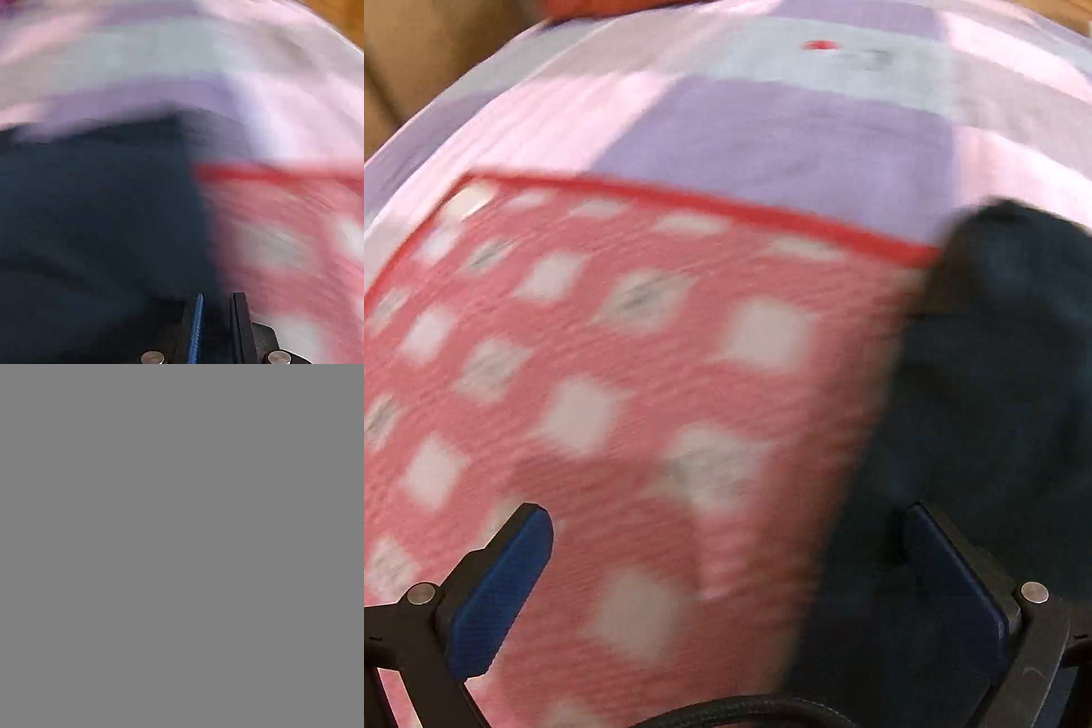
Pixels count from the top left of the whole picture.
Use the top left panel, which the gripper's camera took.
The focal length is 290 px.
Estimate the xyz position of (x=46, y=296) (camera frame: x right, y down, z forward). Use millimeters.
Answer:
(-102, 78, 188)

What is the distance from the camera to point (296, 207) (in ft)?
0.88

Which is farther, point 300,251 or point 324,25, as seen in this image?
point 324,25

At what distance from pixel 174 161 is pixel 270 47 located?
1.294ft

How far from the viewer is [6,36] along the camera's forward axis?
862 millimetres

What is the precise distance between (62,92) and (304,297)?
1.537ft

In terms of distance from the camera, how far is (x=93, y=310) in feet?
0.60

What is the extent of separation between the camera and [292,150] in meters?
0.33

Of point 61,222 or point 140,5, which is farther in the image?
point 140,5

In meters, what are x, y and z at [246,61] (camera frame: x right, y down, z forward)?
(0.107, -0.218, 0.487)

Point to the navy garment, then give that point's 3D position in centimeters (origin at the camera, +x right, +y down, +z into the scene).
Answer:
(27, 257), at (-12.7, 5.5, 21.0)

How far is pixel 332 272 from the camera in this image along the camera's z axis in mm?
221

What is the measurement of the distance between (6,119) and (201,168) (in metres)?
0.36

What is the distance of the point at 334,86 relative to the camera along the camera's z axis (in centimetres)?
43.9

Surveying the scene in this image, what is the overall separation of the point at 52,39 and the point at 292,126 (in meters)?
0.70

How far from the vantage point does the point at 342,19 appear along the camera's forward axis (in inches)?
49.84

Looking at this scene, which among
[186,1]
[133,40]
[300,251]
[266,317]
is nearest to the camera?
[266,317]

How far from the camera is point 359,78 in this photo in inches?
18.46
